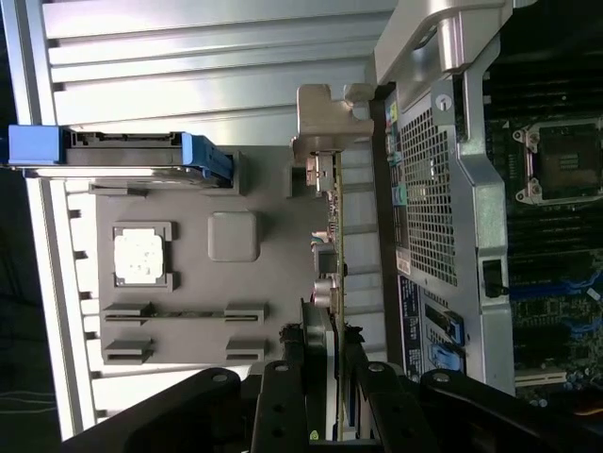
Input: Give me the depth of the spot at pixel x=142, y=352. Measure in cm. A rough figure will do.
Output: 33
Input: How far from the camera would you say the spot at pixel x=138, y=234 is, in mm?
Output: 333
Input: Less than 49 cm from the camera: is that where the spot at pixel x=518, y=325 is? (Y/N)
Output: Y.
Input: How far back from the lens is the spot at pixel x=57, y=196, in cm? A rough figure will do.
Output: 35
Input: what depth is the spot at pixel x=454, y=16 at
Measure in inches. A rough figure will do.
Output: 7
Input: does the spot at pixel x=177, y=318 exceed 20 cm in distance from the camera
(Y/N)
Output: Y.
